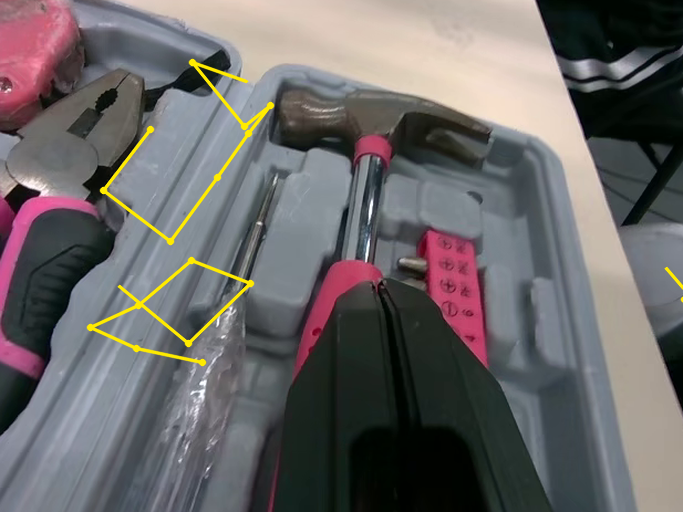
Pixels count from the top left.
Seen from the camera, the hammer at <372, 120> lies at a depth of 6 inches.
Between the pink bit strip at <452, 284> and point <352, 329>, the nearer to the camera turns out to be point <352, 329>.
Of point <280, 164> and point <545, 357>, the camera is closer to point <545, 357>.
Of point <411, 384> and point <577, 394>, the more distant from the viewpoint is point <577, 394>.
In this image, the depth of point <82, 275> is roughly 4 inches.
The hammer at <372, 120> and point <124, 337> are 4 inches apart.
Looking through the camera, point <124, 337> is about 4 inches away.
